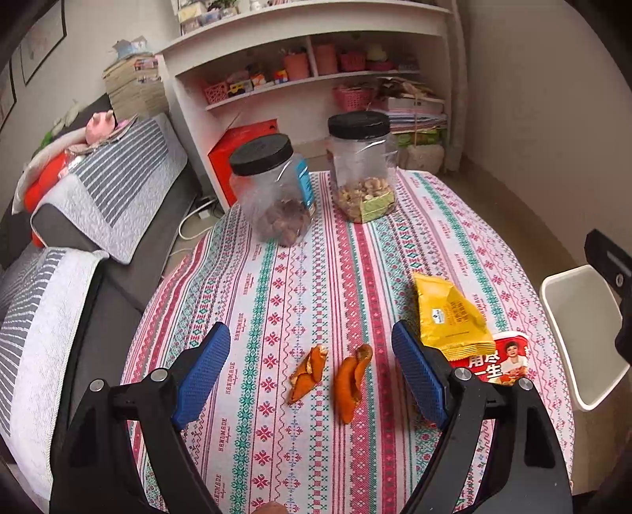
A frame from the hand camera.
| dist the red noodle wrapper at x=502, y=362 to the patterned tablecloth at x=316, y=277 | 0.258m. |
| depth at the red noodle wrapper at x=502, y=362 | 0.164m. |
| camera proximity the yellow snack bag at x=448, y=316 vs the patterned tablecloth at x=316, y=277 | The yellow snack bag. |
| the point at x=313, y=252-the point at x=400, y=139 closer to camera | The point at x=313, y=252. |
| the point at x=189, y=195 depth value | 1.042m. |
